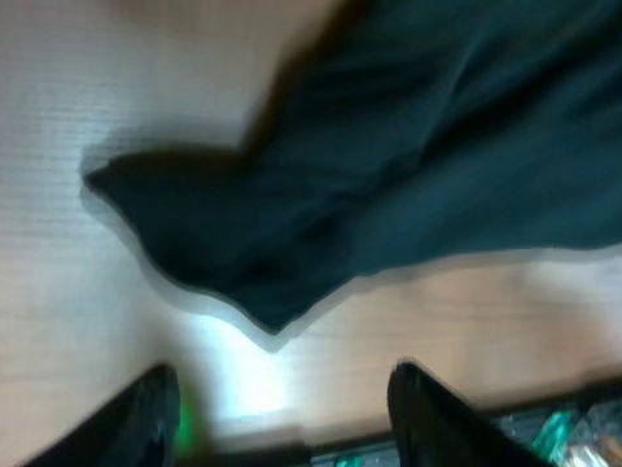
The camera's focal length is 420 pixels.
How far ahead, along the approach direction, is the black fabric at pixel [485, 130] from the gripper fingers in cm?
16.3
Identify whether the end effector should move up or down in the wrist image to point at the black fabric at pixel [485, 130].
up
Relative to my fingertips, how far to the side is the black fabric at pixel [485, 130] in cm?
right: 11.1
